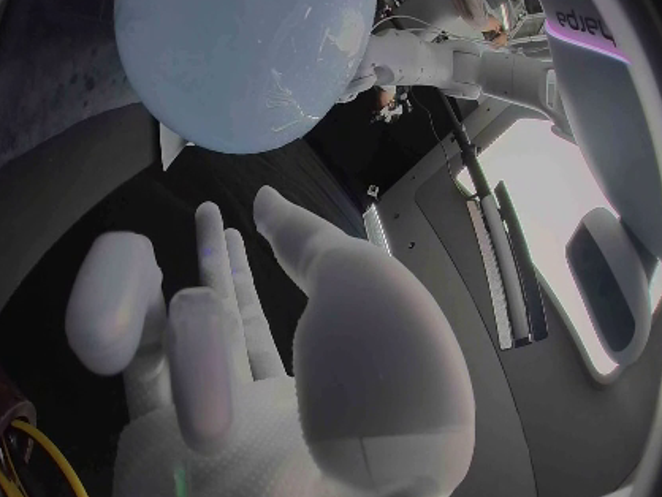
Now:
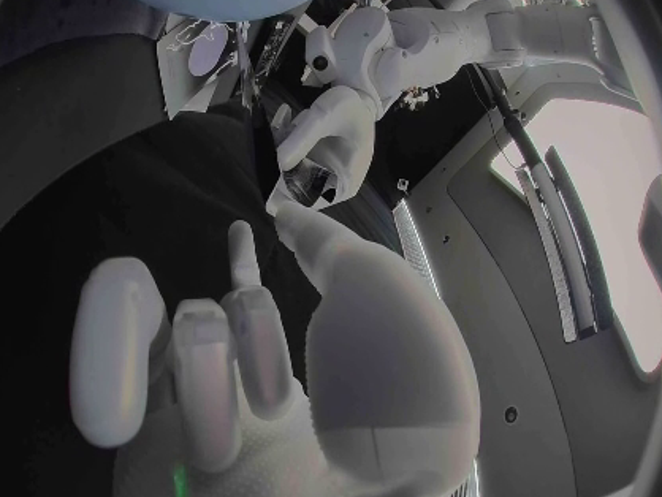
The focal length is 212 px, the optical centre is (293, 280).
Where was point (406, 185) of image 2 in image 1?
[376, 192]
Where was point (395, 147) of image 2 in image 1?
[366, 155]
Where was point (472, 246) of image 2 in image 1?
[436, 253]
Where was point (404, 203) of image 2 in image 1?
[374, 208]
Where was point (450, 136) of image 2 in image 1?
[420, 147]
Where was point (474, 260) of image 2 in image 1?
[436, 266]
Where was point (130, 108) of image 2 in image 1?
[134, 156]
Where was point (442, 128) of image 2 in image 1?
[413, 140]
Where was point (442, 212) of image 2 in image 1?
[409, 220]
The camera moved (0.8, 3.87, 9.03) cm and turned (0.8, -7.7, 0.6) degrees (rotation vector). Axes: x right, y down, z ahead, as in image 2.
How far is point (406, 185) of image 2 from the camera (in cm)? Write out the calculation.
Same point in image 1: (376, 192)
Lens distortion: too large to triangulate
Estimated depth ≈ 245.7 cm
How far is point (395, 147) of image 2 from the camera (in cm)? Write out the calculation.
Same point in image 1: (366, 155)
Lens distortion: too large to triangulate
Estimated depth ≈ 224.6 cm
